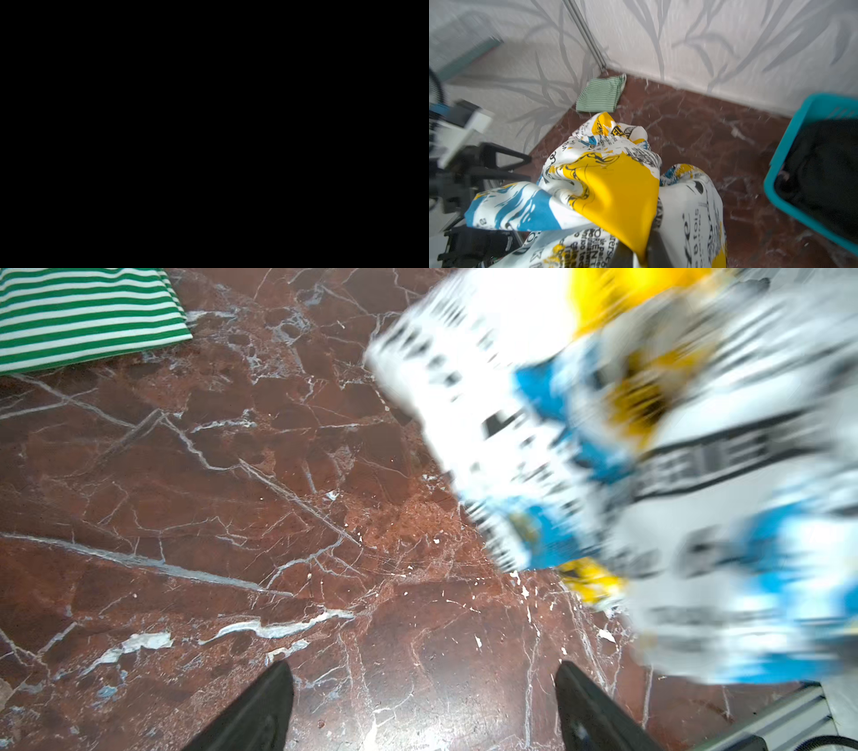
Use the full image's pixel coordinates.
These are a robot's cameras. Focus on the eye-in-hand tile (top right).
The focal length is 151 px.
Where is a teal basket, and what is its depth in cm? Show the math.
Pixel: (791, 148)
Endpoints: (811, 96), (811, 228)
Size in the image = 228 − 96 = 132 px
Physical size ≈ 25.0 cm
Depth = focal length × physical size ÷ size in the image = 151 × 25.0 ÷ 132 = 28.6 cm
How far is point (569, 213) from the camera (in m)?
0.089
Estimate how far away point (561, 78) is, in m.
0.734
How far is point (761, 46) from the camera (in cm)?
37.4
